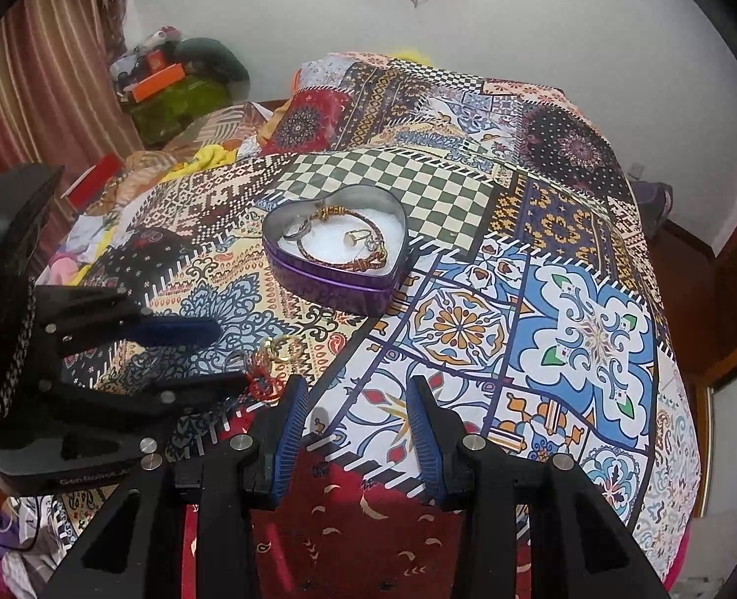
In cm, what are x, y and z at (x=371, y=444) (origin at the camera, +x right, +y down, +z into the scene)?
(0.2, 6.6, 12.8)

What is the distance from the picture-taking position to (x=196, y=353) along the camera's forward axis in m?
0.17

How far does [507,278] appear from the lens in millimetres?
209

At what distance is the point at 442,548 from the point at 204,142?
117.9cm

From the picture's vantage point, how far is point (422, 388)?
11.0 cm

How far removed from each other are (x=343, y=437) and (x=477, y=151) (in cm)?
40.2

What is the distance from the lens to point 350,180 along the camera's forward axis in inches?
10.95

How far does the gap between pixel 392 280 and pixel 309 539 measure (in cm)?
13.9

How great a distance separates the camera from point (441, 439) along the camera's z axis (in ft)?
0.27

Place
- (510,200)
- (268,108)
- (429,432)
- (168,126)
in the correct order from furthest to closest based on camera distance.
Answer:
1. (168,126)
2. (268,108)
3. (510,200)
4. (429,432)

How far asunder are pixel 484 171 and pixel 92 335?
1.141 feet

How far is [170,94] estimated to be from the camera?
1.02 meters

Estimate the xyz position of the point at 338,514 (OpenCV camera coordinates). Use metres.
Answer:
(-0.011, 0.085, 0.099)

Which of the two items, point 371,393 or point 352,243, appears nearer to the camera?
point 371,393

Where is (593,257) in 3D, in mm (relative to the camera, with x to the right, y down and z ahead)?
(200, -39, 215)

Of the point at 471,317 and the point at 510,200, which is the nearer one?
the point at 471,317

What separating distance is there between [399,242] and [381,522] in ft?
0.52

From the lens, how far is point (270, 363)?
16.4 centimetres

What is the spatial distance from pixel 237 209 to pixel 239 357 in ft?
0.60

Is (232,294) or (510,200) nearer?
(232,294)

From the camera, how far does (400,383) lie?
0.509ft

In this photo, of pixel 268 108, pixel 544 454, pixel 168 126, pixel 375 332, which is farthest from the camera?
pixel 168 126

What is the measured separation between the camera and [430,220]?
247 millimetres
